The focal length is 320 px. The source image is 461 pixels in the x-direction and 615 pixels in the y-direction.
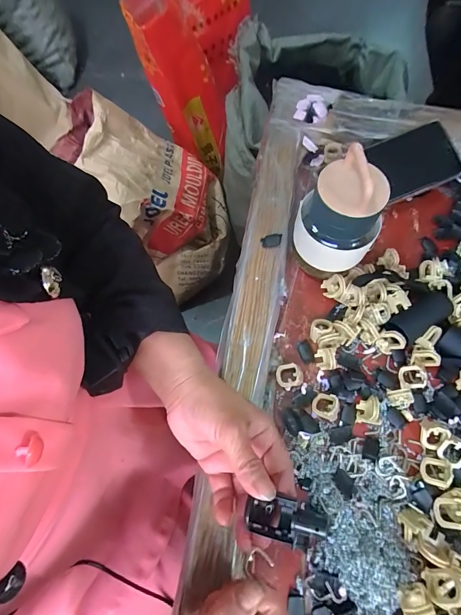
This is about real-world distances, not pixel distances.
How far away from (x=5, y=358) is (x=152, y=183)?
0.68m

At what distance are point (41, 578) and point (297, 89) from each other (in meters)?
0.60

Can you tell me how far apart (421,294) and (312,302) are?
0.11 metres

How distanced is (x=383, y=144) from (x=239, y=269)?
23.7 centimetres

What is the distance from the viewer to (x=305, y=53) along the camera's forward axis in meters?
0.70

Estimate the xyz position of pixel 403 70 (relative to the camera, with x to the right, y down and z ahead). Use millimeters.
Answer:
(353, -482, 628)

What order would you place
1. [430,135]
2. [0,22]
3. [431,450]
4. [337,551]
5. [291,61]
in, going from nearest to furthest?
1. [337,551]
2. [431,450]
3. [430,135]
4. [291,61]
5. [0,22]

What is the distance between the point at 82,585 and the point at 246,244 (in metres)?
0.37

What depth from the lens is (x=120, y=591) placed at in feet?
1.08

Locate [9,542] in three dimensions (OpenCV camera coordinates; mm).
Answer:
(-110, 118, 171)

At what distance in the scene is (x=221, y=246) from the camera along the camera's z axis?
36.94 inches

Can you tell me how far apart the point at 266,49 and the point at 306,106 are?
0.42 meters

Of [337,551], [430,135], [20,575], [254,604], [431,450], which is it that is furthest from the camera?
[430,135]

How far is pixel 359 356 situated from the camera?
318mm

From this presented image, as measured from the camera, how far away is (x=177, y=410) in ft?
0.84

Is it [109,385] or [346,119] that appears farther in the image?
[346,119]

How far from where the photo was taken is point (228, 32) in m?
0.80

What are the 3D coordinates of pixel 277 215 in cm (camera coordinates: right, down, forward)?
(5.4, -10.5, 36.1)

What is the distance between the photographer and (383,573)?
23.6 centimetres

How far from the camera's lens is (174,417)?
0.852 feet

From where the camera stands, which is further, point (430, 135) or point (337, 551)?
point (430, 135)

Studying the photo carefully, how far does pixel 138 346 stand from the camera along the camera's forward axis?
0.891 feet

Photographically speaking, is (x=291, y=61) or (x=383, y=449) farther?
(x=291, y=61)
